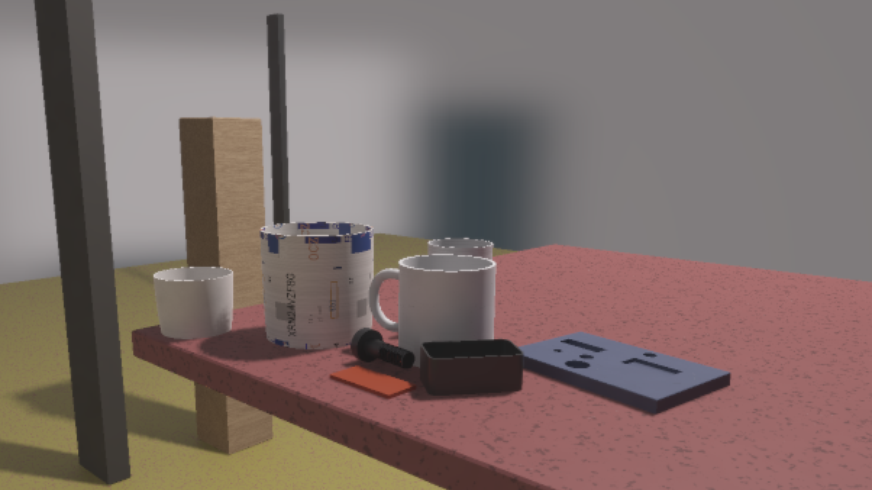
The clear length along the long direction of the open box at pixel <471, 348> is 3.0 inches.
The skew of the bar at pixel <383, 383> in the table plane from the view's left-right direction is 41°.
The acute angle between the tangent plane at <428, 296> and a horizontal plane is 90°.
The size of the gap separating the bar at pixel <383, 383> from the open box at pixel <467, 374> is 0.3 inches.
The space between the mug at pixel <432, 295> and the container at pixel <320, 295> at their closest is 0.4 inches.
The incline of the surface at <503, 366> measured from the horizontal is 90°.
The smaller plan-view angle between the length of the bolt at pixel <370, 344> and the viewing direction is 42°.
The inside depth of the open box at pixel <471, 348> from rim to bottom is 1.2 inches.
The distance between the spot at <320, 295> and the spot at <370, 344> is 3.0 inches.
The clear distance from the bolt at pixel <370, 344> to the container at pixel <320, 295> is 1.7 inches.
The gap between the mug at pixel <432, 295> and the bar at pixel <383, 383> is 1.7 inches.
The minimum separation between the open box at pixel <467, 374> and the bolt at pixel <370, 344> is 0.3 inches.
